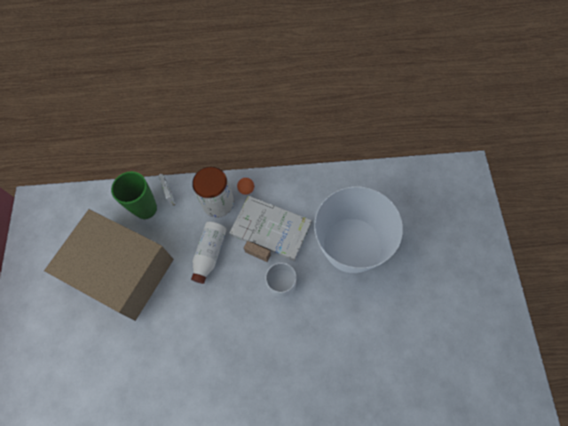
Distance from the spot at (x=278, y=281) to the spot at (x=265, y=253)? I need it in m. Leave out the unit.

0.066

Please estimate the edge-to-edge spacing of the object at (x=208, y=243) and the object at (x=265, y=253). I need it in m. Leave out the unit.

0.050

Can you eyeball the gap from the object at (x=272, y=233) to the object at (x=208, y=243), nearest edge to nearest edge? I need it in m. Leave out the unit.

0.008

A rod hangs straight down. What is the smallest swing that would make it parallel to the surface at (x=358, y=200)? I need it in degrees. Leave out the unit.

11

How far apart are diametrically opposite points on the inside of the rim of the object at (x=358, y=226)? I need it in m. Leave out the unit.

0.167

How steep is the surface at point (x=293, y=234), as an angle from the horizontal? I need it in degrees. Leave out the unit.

0

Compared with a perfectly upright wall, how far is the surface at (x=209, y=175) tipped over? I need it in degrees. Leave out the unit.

90

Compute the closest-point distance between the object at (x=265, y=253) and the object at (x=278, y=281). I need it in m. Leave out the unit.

0.024

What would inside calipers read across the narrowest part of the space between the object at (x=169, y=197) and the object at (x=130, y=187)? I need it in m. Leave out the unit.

0.024

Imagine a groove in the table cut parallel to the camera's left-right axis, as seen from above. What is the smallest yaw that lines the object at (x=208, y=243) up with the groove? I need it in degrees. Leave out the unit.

75

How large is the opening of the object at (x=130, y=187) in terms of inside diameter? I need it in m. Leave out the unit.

0.067

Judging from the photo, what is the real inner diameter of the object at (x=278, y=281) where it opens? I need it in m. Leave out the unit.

0.059

